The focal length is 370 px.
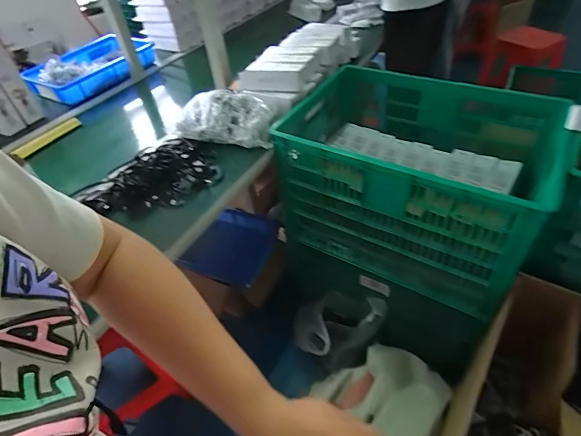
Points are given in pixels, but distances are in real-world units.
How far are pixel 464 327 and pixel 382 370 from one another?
0.260 meters

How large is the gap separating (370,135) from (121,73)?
0.979 meters

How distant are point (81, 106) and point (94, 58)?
1.121 feet

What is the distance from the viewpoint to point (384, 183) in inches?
33.48

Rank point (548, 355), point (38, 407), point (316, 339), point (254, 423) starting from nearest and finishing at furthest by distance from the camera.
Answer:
point (38, 407) < point (254, 423) < point (548, 355) < point (316, 339)

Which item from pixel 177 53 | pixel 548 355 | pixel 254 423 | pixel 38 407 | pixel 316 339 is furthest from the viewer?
pixel 177 53

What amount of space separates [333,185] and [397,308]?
0.473 metres

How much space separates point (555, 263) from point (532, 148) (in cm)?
31.4

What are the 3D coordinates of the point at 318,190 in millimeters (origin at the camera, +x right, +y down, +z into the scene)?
(78, -75, 1001)

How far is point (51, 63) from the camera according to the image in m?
1.370

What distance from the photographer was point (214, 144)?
1024mm

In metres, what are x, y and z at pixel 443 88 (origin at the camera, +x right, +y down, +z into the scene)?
(0.443, -0.375, 1.046)

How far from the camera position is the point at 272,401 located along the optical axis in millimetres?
330

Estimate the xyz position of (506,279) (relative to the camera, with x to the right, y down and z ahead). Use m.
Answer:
(0.491, 0.138, 0.834)

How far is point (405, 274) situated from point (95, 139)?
1.166 metres

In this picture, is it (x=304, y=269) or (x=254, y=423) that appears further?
(x=304, y=269)

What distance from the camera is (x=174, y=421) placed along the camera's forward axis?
1.109 m

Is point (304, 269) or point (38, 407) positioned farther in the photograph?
point (304, 269)

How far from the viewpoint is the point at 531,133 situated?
988 mm

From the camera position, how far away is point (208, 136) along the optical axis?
40.06 inches

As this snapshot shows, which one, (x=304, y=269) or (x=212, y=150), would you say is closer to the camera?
(x=212, y=150)

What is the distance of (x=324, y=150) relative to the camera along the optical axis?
0.894m

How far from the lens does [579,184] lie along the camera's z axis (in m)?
0.755
